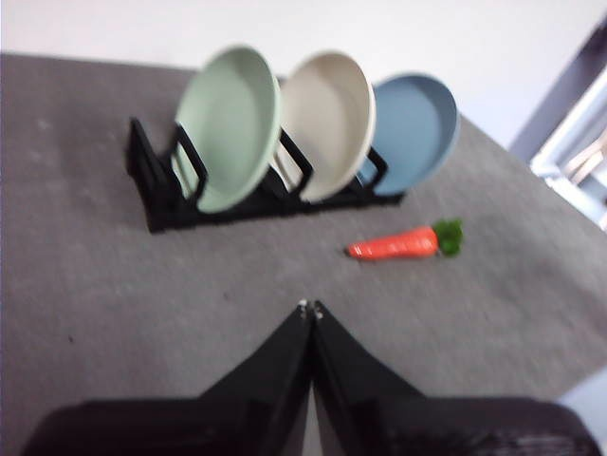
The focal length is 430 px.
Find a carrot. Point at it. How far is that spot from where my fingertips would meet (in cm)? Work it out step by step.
Where the fingertips would meet: pixel (310, 315), depth ≈ 13.3 cm
Carrot: pixel (424, 241), depth ≈ 60.0 cm
Ahead = object depth - fingertip depth = 60.0 - 13.3 = 46.7 cm
Right of the fingertips ≈ 15.9 cm
Down from the fingertips ≈ -0.8 cm
Straight-line distance = √(ahead² + right² + down²) = √(46.7² + 15.9² + (-0.8)²) = 49.3 cm
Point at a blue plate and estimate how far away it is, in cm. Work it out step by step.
Location: (418, 119)
Edges: (415, 75), (415, 183)
Apparent size = 183 - 75 = 108 px
Actual size ≈ 17.4 cm
Distance from the camera = focal length · actual size / apparent size = 430 · 17.4 / 108 = 69.3 cm
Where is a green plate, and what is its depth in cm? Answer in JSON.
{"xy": [229, 113], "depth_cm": 53.9}
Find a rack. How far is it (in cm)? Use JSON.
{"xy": [169, 209], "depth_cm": 49.7}
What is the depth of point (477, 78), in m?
1.306
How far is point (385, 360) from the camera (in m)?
0.469
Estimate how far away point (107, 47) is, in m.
0.727
